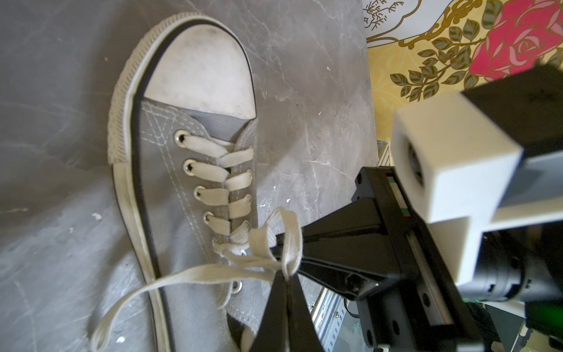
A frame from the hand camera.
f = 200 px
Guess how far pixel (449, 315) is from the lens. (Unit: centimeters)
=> 9.4 centimeters
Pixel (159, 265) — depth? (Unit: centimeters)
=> 11.5 centimeters
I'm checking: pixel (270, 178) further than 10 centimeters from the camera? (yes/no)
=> yes
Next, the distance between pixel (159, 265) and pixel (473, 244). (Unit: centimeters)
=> 15.4 centimeters
